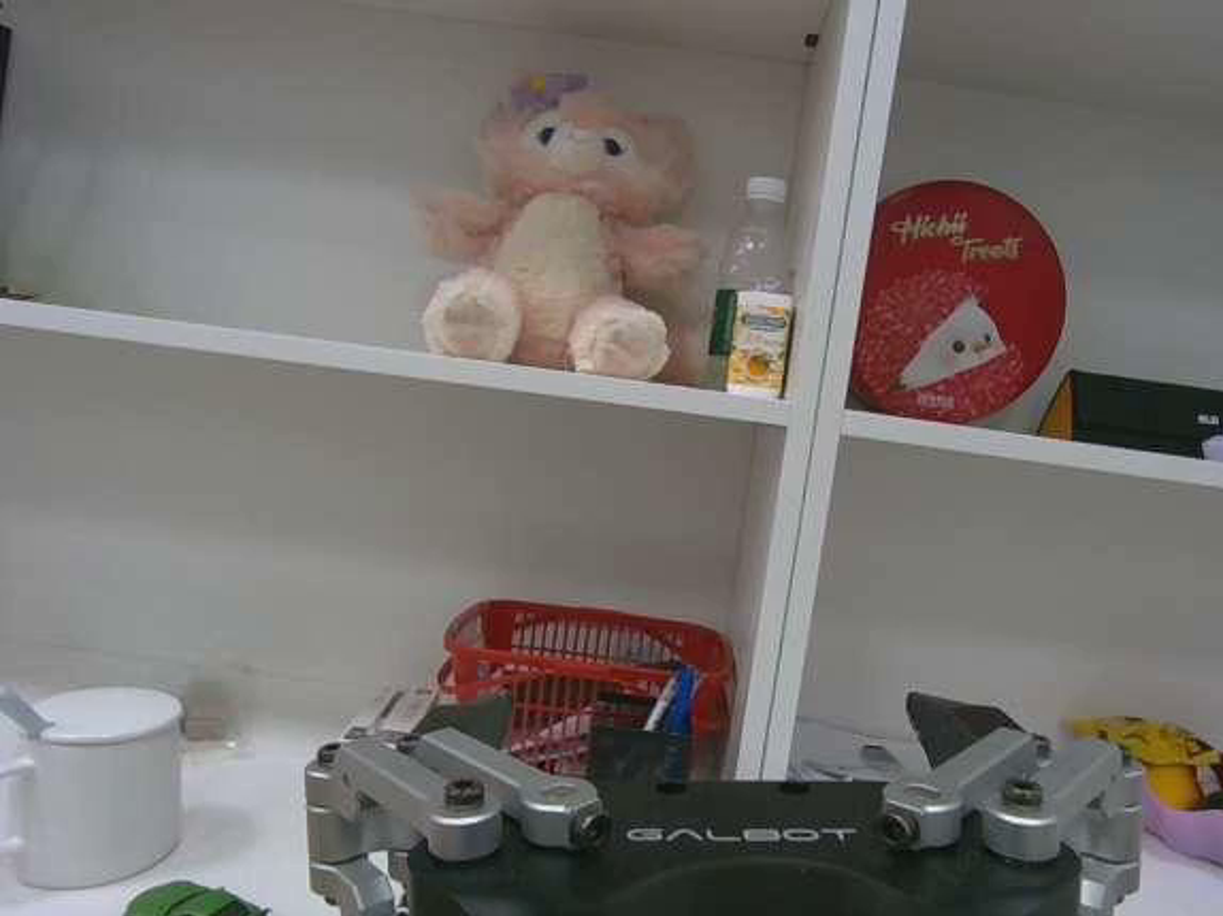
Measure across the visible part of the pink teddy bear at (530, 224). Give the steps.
Actual size ≈ 22.2 cm
Edge pixels: (426, 221), (688, 231)
Size in the image = sqrt((688 - 426)^2 + (231 - 221)^2) = 262 px
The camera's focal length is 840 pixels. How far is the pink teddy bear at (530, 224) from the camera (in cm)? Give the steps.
Distance from the camera = focal length * actual size / size in the image = 840 * 22.2 / 262 = 71.2 cm
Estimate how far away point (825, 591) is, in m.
0.858
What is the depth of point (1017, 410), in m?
0.817
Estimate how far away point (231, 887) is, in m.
0.515
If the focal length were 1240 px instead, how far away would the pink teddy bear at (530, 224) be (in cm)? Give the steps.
Distance from the camera = focal length * actual size / size in the image = 1240 * 22.2 / 262 = 105.1 cm
